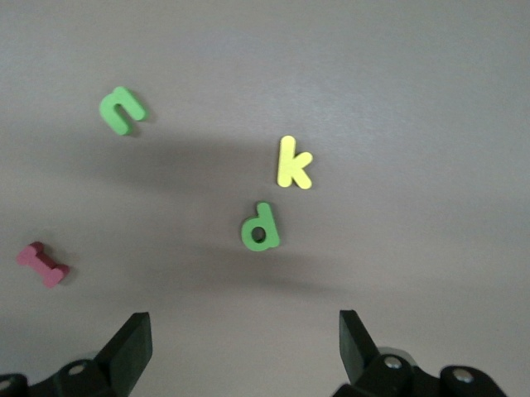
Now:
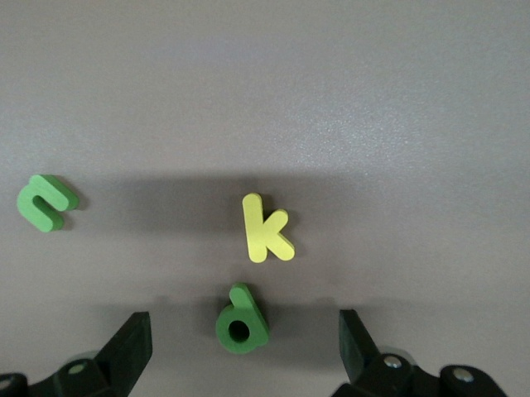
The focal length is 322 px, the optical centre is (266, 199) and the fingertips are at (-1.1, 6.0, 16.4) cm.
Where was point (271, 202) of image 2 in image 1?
[300, 144]
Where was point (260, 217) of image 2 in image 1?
[291, 154]
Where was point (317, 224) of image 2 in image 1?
[330, 167]
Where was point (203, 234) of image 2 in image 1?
[244, 160]
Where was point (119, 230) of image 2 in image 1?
[179, 145]
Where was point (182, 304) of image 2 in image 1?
[217, 209]
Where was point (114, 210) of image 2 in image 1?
[177, 128]
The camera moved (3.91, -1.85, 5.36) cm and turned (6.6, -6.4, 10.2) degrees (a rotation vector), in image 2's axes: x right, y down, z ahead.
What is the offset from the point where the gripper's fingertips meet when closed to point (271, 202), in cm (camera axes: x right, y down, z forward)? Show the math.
Match in image 1: (300, 144)
Lens distortion: small
Corrected for the turn = (300, 144) rotated by (-6.6, 6.4, -10.2) degrees = (329, 173)
Parallax in x = 329 - 271 = 58 px
Pixels from centre = 329 - 266 = 63 px
Depth = (focal length · move right - pixels from centre · move ahead) / parallax = (322 · 3.91 - 63 · 5.36) / 58 = (1259.02 - 337.68) / 58 = 921.34 / 58 = 15.9 cm
Right of the camera = (x - centre x) · depth / focal length = (271 - 266) · 15.9 / 322 = 0.2 cm
Down from the camera = (y - centre y) · depth / focal length = (202 - 199) · 15.9 / 322 = 0.1 cm
Offset = (right, down, depth) - fingertips = (0.2, 0.1, 15.9) - (-1.1, 6.0, 16.4) = (1.3, -5.9, -0.5) cm
Between the fingers? no
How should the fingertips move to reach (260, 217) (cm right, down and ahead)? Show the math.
Match in image 1: (291, 154)
Lens distortion: small
Corrected for the turn = (291, 154) rotated by (-6.6, 6.4, -10.2) degrees = (322, 184)
Parallax in x = 322 - 260 = 62 px
Pixels from centre = 322 - 266 = 56 px
Depth = (focal length · move right - pixels from centre · move ahead) / parallax = (322 · 3.91 - 56 · 5.36) / 62 = (1259.02 - 300.16) / 62 = 958.86 / 62 = 15.5 cm
Right of the camera = (x - centre x) · depth / focal length = (260 - 266) · 15.5 / 322 = -0.3 cm
Down from the camera = (y - centre y) · depth / focal length = (217 - 199) · 15.5 / 322 = 0.9 cm
Offset = (right, down, depth) - fingertips = (-0.3, 0.9, 15.5) - (-1.1, 6.0, 16.4) = (0.8, -5.1, -0.9) cm
Between the fingers? no
